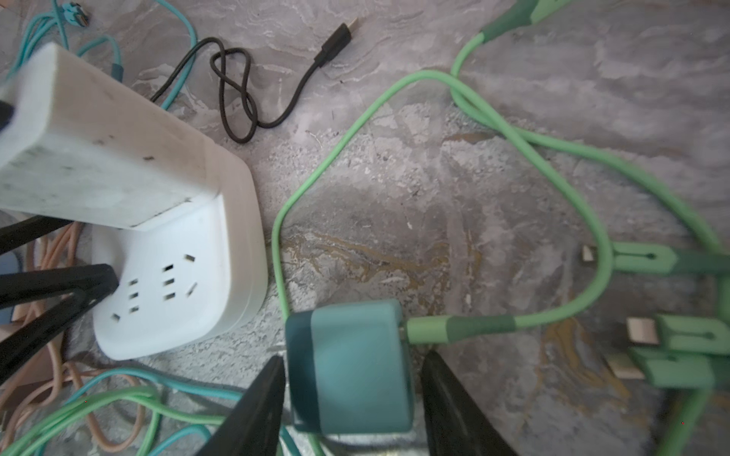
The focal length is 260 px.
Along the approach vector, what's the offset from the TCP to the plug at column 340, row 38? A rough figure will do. about 10 cm
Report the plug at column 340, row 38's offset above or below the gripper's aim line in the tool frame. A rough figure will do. up: 11 cm
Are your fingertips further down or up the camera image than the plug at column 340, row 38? down
